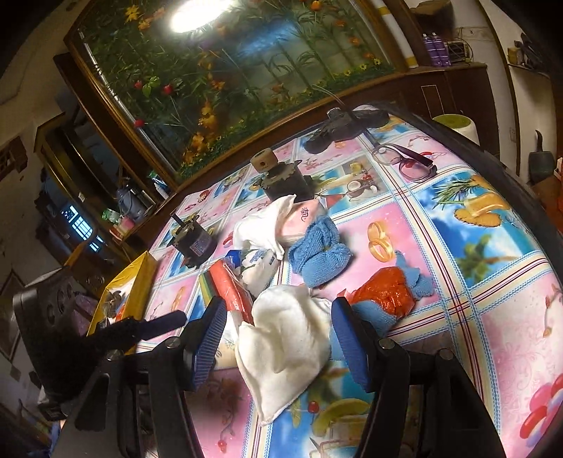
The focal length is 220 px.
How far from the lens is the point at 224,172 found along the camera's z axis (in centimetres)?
140.8

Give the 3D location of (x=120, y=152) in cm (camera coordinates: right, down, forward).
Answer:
(-132.4, -76.0, 133.7)

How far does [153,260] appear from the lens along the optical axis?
47.7 cm

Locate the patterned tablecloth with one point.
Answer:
(475, 246)

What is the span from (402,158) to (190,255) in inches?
14.15

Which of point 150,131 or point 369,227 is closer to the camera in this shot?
point 369,227

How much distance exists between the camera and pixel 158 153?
4.656ft

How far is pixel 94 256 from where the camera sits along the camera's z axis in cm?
275.9

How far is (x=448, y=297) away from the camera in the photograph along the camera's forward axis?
11.2cm

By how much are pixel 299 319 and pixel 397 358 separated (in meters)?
0.078

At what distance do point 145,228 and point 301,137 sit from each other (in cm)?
165.0

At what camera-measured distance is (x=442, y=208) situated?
160 millimetres

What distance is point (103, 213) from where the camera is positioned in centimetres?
170.9

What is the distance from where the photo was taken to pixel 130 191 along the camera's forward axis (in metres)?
1.560

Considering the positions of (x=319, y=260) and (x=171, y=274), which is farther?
(x=171, y=274)

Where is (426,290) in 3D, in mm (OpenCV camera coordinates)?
(98, 31, 116)

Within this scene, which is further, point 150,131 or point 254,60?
point 150,131

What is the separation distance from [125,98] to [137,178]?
71.8cm
